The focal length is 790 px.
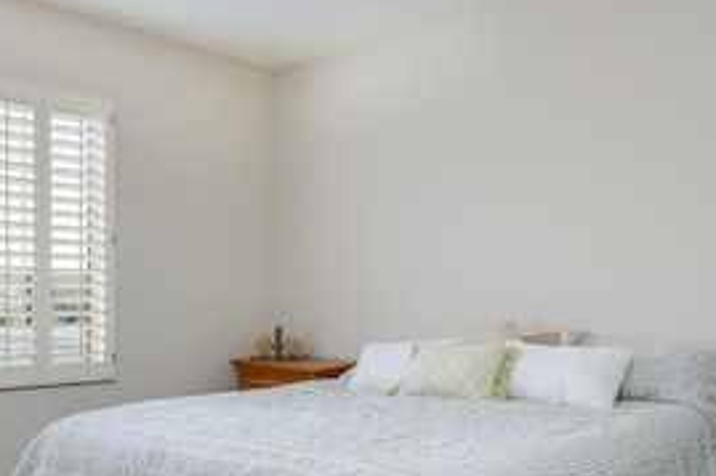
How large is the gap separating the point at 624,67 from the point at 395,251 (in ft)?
5.62

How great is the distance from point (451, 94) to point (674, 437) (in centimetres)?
240

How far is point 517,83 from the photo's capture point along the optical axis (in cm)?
428

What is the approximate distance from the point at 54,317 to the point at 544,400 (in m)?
2.69

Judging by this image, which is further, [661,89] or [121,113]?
[121,113]

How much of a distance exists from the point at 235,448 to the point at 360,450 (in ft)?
1.31

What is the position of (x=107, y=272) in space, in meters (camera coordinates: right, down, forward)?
(-1.47, 0.21, 4.60)

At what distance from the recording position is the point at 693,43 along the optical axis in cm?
363

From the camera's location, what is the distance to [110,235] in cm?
463

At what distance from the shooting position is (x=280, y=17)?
183 inches

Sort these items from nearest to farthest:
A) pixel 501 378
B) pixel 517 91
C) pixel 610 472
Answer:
pixel 610 472, pixel 501 378, pixel 517 91

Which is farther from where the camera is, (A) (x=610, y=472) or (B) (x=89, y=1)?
(B) (x=89, y=1)

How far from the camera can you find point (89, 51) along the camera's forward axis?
4655 millimetres

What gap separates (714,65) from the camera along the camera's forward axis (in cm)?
355

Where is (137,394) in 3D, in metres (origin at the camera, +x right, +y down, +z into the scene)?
(-1.33, 0.96, 4.70)

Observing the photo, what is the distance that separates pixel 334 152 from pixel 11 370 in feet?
7.85

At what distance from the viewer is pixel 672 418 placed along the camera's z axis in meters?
3.01

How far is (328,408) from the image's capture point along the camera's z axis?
10.8 ft

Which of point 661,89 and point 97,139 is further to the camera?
point 97,139

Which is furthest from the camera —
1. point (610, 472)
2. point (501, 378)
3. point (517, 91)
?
point (517, 91)

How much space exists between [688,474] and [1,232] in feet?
11.4

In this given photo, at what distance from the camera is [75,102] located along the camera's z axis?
14.9 ft

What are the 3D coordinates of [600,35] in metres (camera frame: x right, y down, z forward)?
(1.19, -0.99, 3.95)
